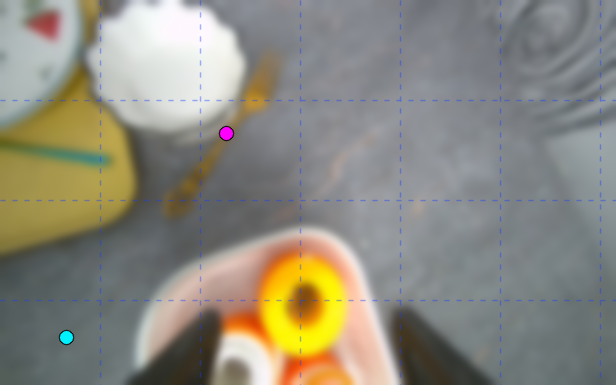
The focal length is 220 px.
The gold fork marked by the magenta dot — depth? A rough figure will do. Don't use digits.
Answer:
twenty-four centimetres
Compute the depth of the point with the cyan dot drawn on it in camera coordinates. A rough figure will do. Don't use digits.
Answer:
eighteen centimetres
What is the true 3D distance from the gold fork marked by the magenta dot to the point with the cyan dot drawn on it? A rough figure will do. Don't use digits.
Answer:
twenty-two centimetres
